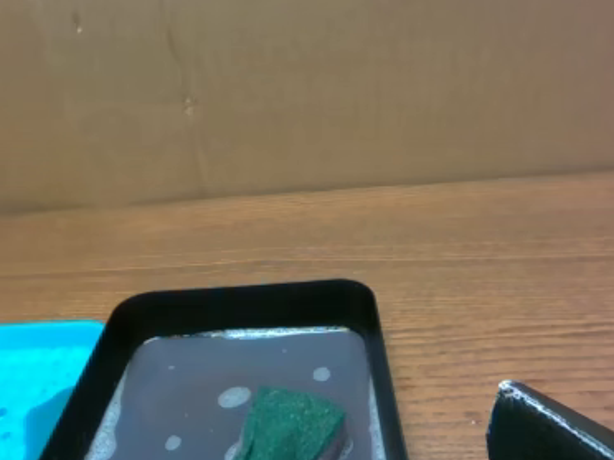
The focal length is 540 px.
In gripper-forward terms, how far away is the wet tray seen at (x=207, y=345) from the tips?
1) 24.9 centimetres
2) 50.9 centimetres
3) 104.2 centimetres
1) 24.9 centimetres

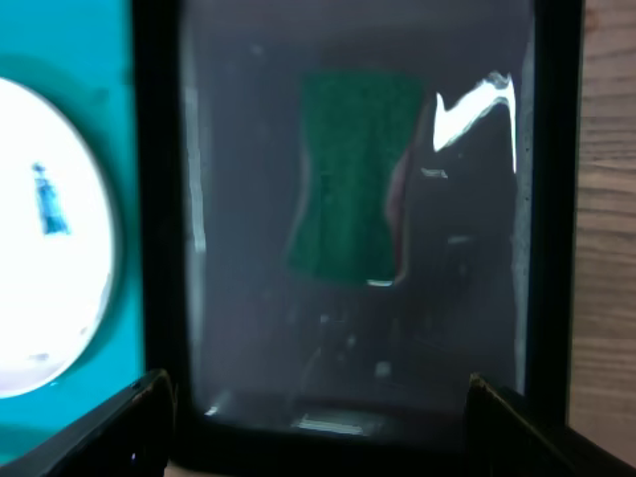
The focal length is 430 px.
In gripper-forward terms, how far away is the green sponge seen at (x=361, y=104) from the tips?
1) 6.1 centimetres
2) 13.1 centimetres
2) 13.1 centimetres

